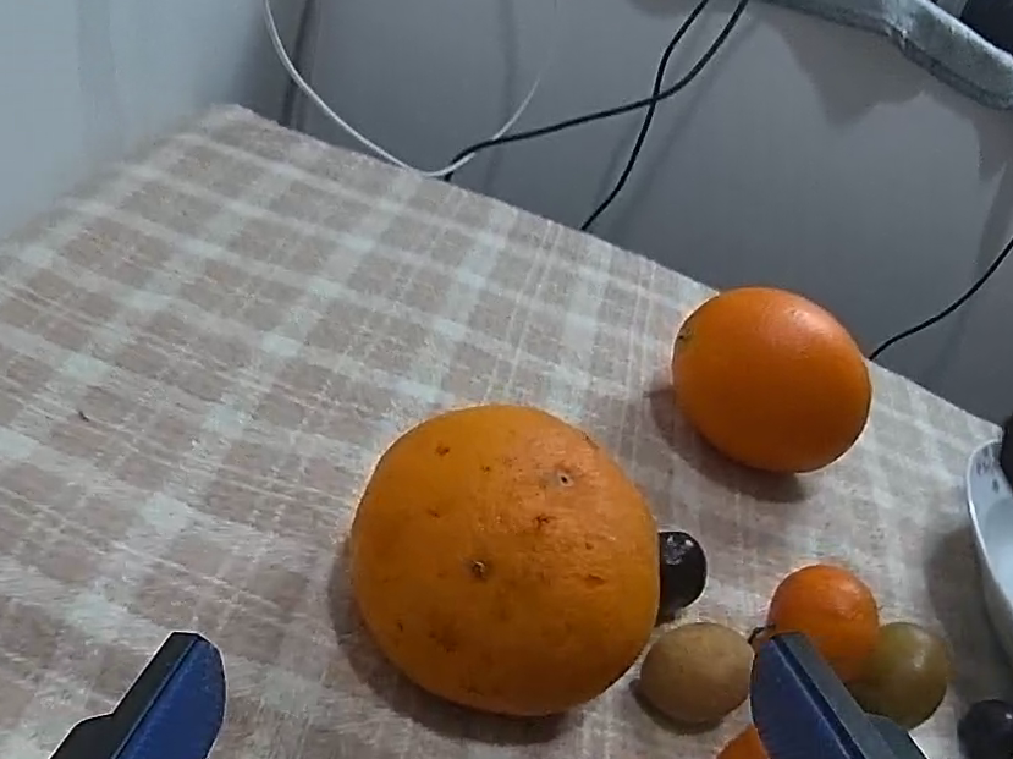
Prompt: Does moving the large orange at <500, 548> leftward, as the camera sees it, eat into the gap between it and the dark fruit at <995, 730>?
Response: no

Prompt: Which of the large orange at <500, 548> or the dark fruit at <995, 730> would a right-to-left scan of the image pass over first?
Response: the dark fruit

